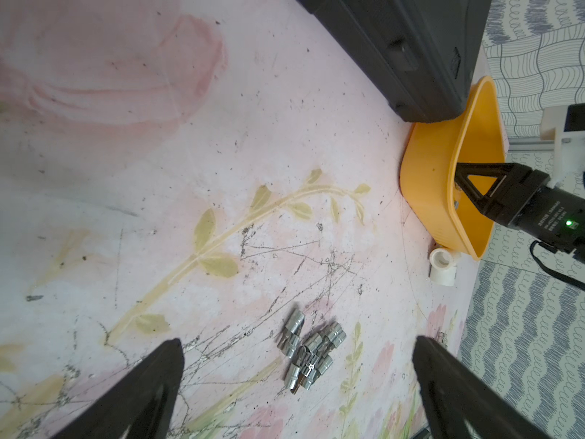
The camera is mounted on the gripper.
Question: how far forward along the gripper's pointing direction is the yellow storage box seen at <431, 178> relative to the finger tips
Answer: 198 mm

Question: How far left or right should I steer the arm to line up with the yellow storage box seen at <431, 178>?
Answer: 147 mm to the right

